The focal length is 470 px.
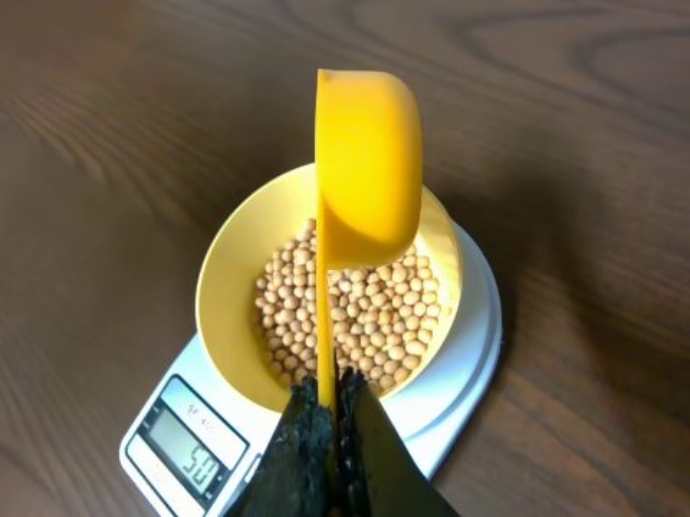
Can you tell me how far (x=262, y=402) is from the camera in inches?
7.34

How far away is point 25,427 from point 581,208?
0.386m

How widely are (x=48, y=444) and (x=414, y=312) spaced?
26.3cm

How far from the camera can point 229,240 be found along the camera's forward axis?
0.226 metres

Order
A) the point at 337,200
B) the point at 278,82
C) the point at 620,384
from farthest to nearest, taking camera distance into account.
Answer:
1. the point at 278,82
2. the point at 620,384
3. the point at 337,200

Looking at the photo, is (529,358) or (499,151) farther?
(499,151)

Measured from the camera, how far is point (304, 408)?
89 millimetres

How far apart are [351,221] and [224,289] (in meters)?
0.121

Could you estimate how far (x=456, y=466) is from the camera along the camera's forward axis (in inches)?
8.99

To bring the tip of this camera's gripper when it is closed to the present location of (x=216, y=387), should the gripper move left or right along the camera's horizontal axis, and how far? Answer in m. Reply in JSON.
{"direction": "left", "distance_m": 0.066}

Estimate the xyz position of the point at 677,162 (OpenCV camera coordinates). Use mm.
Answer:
(182, -53, 264)

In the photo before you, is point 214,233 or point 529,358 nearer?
point 529,358

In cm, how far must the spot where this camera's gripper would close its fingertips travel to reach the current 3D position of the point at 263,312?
14.4

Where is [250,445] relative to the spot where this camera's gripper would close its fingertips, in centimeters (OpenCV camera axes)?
(-4.3, 6.2, 14.3)

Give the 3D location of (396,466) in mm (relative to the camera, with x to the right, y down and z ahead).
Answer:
(7, 29, 65)

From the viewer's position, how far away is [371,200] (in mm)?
122

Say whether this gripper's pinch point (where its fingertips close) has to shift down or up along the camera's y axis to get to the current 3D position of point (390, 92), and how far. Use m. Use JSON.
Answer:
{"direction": "up", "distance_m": 0.080}

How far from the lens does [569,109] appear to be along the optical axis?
298 mm

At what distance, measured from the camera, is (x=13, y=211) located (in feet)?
1.381

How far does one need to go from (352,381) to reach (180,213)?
0.304m

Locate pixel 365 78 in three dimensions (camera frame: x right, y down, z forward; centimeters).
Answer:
(0.6, -5.2, 13.3)

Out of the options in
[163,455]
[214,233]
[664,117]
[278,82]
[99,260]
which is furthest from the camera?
[278,82]

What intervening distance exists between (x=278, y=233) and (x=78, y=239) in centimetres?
23.2

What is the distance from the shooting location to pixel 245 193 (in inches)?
13.66

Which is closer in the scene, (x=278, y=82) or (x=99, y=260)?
(x=99, y=260)

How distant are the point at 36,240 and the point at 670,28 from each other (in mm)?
503

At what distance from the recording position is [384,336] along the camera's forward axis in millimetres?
219
